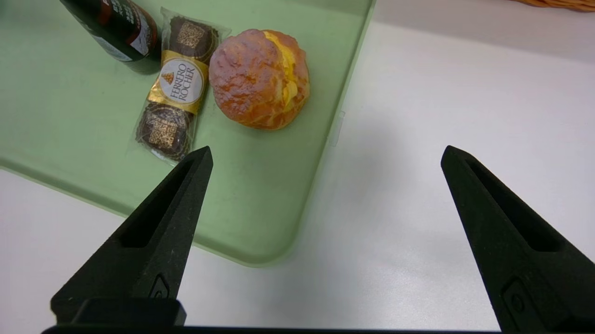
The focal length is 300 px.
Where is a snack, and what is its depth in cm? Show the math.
Pixel: (259, 79)
Edge pixels: (209, 79), (308, 79)
Span in pixels = 308 - 209 = 99 px
Real span ~ 7.2 cm
Depth = focal length * real span / span in pixels = 300 * 7.2 / 99 = 21.8 cm
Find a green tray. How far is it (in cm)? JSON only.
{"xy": [73, 94], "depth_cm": 29.0}
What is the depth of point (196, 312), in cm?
24.2
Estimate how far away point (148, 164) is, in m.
0.267
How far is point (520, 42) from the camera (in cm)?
23.8
